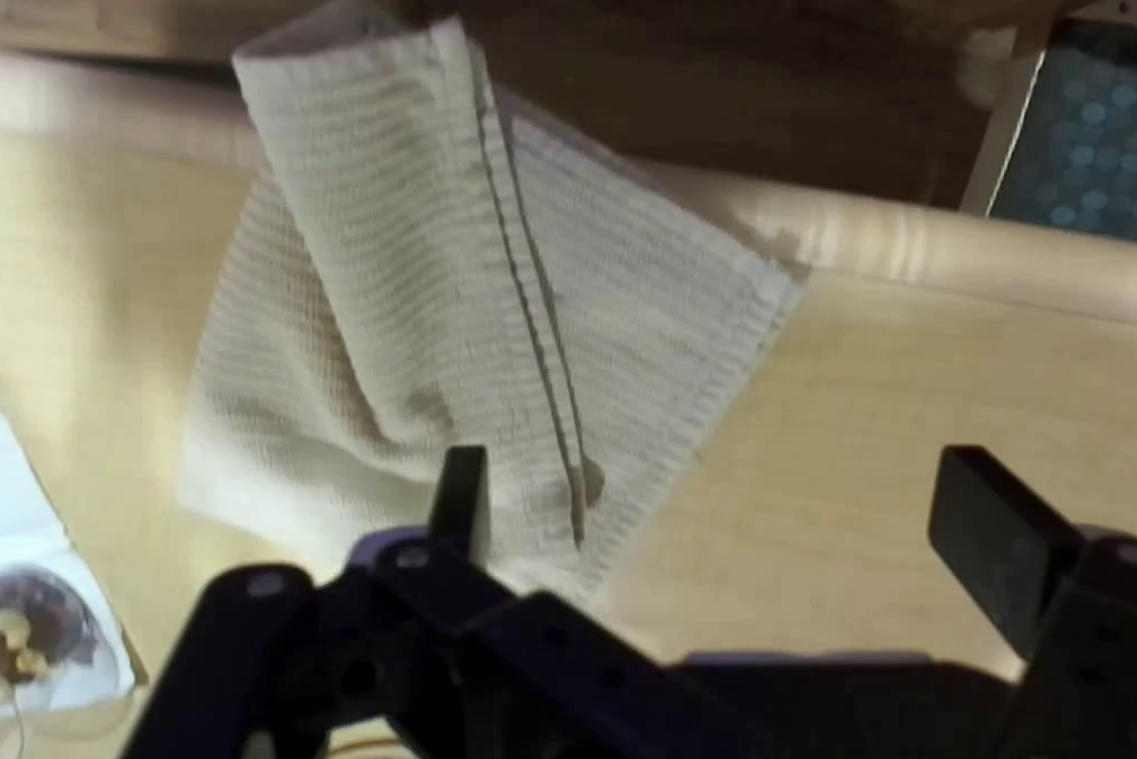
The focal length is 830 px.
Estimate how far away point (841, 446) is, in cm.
32.9
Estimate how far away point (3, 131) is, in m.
0.326
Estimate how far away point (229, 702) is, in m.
0.088
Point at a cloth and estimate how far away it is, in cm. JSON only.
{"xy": [399, 271], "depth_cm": 28.9}
